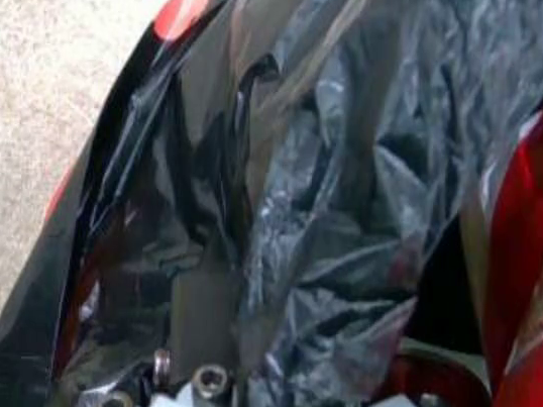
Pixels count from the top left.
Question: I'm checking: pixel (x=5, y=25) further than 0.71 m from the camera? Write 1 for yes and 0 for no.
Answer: 0

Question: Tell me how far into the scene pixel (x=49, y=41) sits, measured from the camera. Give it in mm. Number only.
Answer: 436

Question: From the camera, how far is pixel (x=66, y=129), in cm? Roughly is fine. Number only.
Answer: 41

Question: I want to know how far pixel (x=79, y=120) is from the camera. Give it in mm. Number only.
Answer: 425

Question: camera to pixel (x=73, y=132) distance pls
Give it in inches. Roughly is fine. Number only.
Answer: 16

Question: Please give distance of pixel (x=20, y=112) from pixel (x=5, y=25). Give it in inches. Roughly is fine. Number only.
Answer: 3

